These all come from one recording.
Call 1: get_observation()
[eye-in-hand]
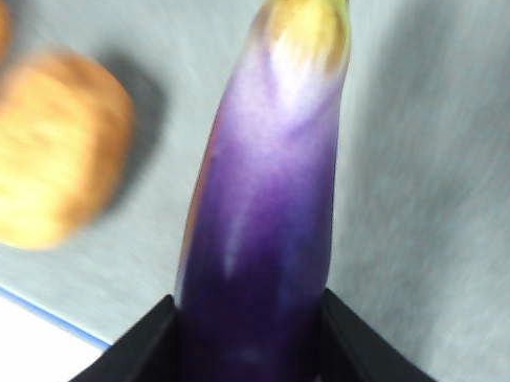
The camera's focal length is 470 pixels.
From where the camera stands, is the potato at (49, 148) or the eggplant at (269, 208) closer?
The eggplant.
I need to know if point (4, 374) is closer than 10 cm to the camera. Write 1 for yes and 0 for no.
0
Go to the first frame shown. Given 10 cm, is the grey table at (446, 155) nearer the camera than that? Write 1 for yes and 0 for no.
0
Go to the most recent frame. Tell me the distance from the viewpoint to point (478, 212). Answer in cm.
21.6 cm.
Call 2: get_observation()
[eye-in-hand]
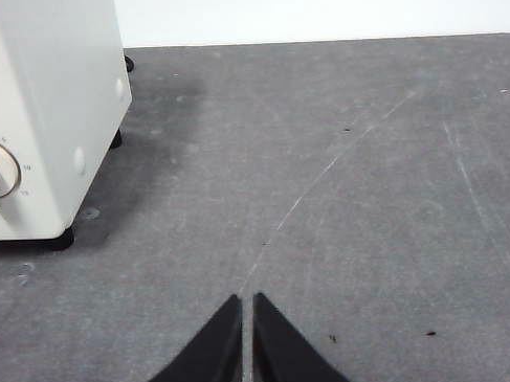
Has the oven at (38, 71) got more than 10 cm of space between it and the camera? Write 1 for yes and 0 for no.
1
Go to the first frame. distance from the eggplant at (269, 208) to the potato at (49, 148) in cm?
14.2 cm.
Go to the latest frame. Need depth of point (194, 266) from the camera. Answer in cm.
30.0 cm.
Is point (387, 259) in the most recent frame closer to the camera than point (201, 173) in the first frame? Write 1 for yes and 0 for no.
0
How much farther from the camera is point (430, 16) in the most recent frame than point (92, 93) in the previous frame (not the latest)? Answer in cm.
46.9 cm.
